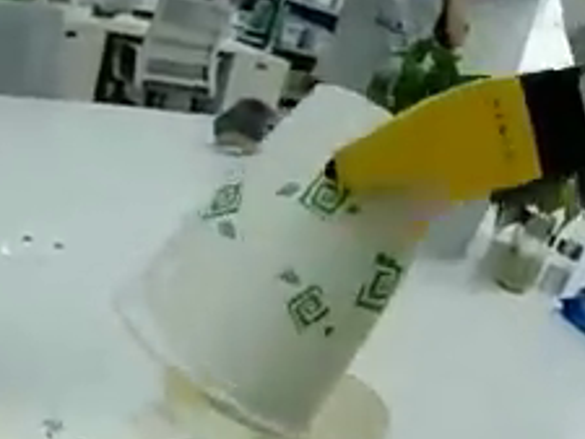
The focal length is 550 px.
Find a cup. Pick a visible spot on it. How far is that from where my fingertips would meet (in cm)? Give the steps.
Where the fingertips would meet: pixel (286, 432), depth ≈ 12.4 cm
Cup: pixel (274, 284), depth ≈ 14.4 cm
Forward = object depth - fingertip depth = 14.4 - 12.4 = 2.0 cm
Right of the fingertips ≈ -0.3 cm
Down from the fingertips ≈ -3.4 cm
Straight-line distance = sqrt(forward^2 + right^2 + down^2) = sqrt(2.0^2 + (-0.3)^2 + (-3.4)^2) = 4.0 cm
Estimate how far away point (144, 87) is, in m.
2.781
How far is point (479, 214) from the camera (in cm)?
85.8
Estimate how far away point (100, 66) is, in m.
2.745
